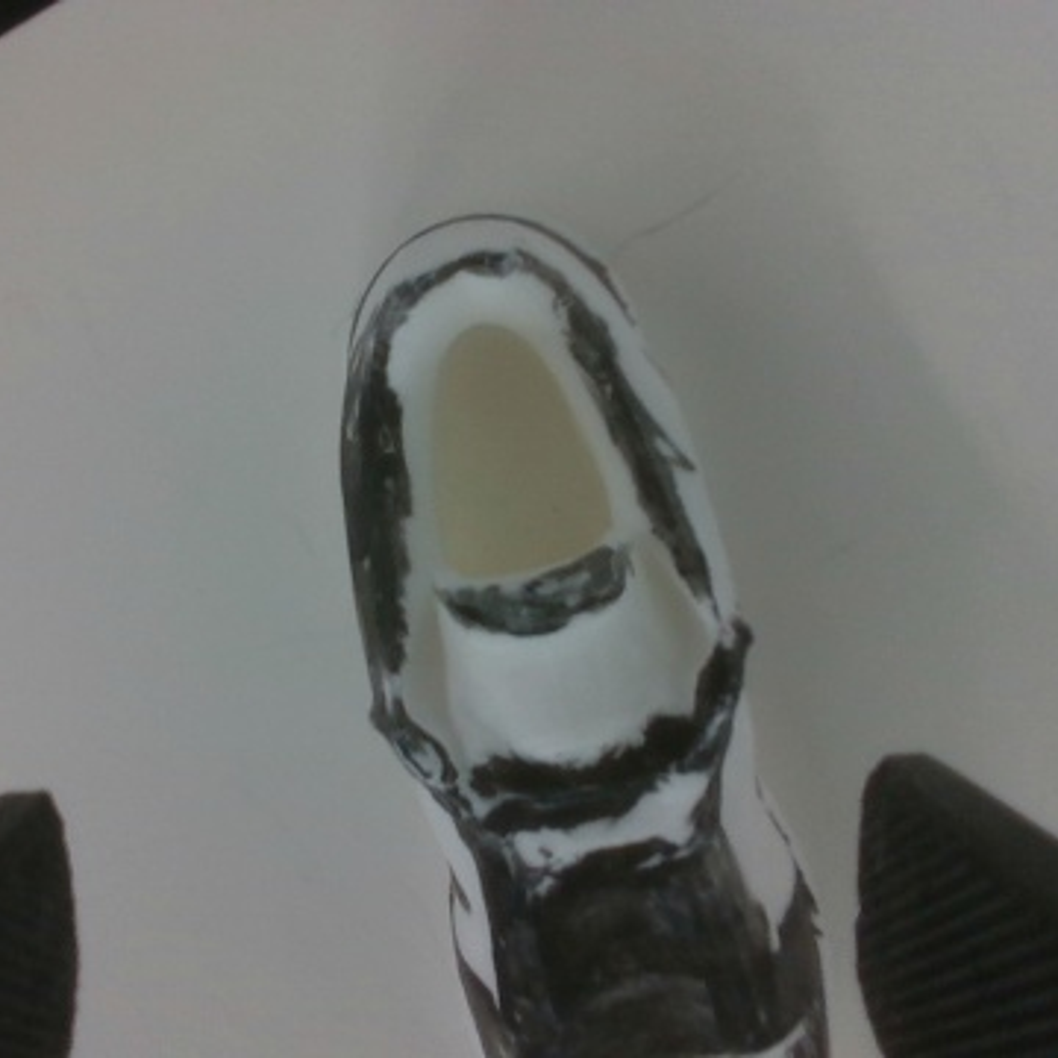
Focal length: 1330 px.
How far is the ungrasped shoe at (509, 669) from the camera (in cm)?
15.9
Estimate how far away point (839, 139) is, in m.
0.206
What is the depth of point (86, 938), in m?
0.223
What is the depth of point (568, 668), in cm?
14.9
